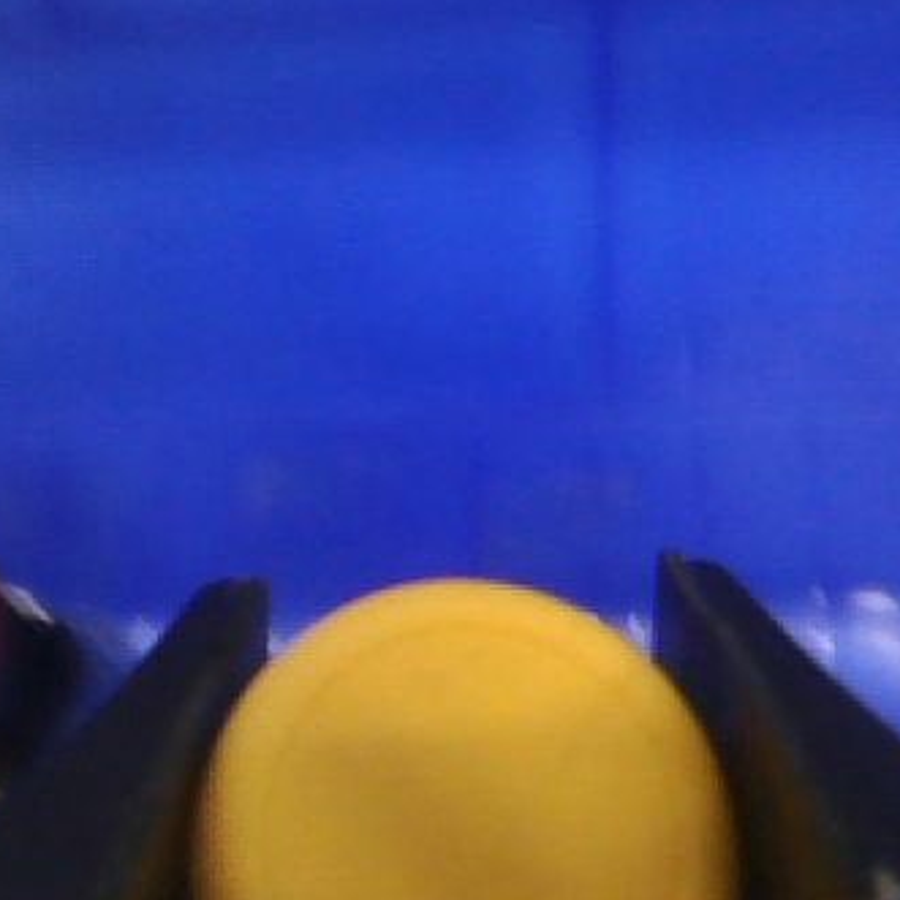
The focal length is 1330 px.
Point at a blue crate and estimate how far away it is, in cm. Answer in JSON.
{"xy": [539, 161], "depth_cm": 19.5}
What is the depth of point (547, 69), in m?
0.178
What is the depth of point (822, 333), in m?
0.234
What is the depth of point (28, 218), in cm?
21.0
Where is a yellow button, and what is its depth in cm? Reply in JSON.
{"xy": [466, 792], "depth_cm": 8.9}
